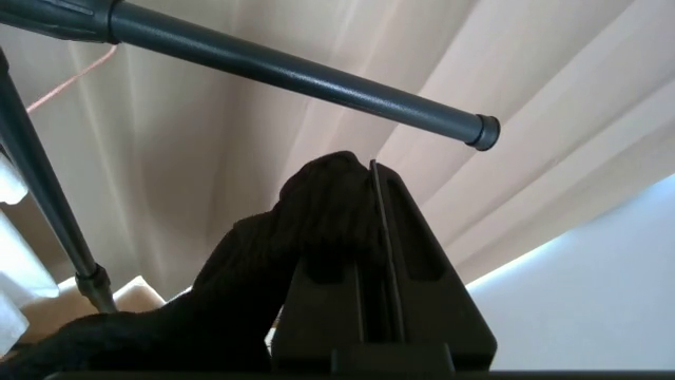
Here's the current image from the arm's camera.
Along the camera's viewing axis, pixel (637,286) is thirty inches out.
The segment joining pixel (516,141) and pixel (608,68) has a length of seven inches.
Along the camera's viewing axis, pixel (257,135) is twenty-four inches out.
